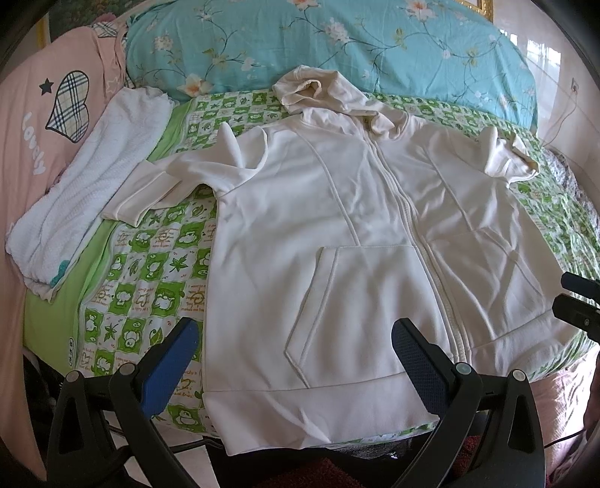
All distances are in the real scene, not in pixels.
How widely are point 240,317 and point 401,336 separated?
0.171 meters

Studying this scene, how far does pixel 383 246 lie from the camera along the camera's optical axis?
27.2 cm

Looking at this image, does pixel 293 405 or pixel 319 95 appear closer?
pixel 293 405

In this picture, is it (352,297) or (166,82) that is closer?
(352,297)

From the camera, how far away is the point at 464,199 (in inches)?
12.13

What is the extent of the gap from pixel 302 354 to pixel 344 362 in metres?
0.040

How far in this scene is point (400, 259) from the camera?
10.22 inches

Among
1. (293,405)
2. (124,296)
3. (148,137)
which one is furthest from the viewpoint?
(148,137)

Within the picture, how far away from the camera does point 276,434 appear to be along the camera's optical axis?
153mm

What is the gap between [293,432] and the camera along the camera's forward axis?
0.153 m

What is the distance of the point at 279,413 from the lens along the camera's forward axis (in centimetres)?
16.6

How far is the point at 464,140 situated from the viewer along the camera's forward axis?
15.94 inches

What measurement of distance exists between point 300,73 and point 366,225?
0.461 m

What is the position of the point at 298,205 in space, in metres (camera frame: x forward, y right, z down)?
(0.308, 0.004, -0.064)

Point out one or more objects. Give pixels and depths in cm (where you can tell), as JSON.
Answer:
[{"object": "teal floral pillow", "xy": [338, 45]}, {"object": "cream zip-up hoodie", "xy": [338, 225], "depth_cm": 28.9}, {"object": "pink pillow", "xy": [41, 124]}, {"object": "folded white towel", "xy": [86, 188]}, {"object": "green patterned bedspread", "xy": [150, 270], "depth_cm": 26.6}]

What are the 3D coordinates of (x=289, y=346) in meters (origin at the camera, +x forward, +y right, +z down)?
(0.209, -0.006, 0.089)

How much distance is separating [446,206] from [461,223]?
0.042 meters

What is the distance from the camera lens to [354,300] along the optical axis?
9.06 inches
